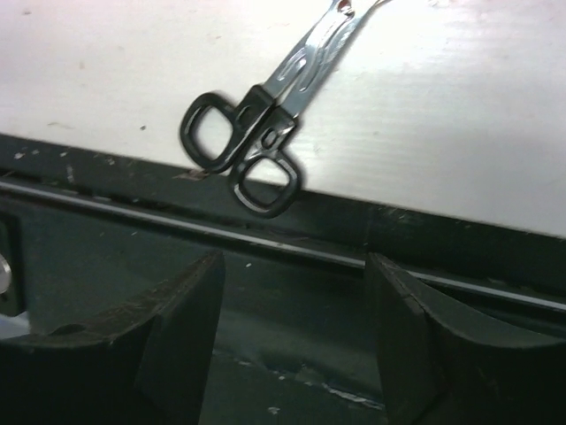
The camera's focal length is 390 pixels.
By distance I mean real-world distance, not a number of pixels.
The point at (357, 250) lies at a distance from the point at (75, 228) of about 16.1 cm.
The point at (357, 250) sits 17.8 cm from the camera.
The distance separating the point at (415, 82) and the point at (210, 199) is roughly 11.3 cm.
The depth at the point at (198, 186) is 20.2 cm.
Straight-line distance, the point at (198, 186) to the point at (367, 119): 9.6 cm.
